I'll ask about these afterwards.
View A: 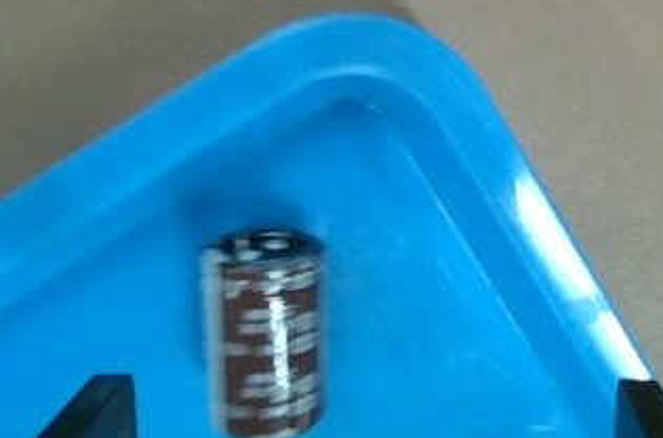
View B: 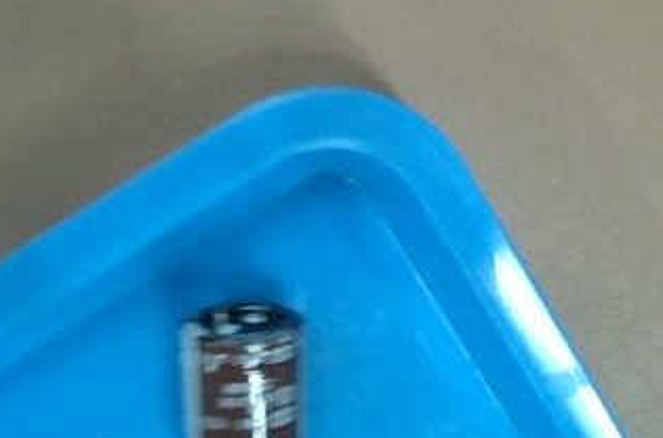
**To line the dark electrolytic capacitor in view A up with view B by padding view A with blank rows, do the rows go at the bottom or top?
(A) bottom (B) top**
B

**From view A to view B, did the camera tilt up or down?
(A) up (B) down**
A

